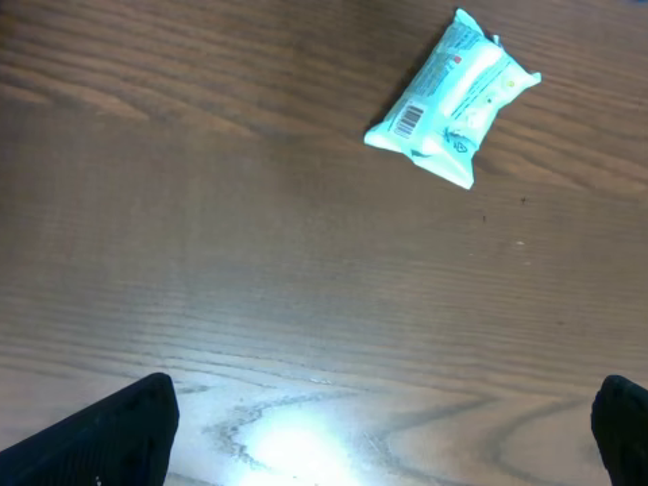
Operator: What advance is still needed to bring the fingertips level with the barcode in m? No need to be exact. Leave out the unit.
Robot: 0.25
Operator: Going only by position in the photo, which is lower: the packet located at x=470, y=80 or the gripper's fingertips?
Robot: the gripper's fingertips
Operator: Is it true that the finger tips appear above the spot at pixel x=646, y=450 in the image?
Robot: yes
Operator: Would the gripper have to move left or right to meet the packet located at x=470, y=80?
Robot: right
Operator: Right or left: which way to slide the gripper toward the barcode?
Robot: right
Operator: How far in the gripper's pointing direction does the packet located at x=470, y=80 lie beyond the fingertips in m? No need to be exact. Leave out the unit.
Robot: 0.27
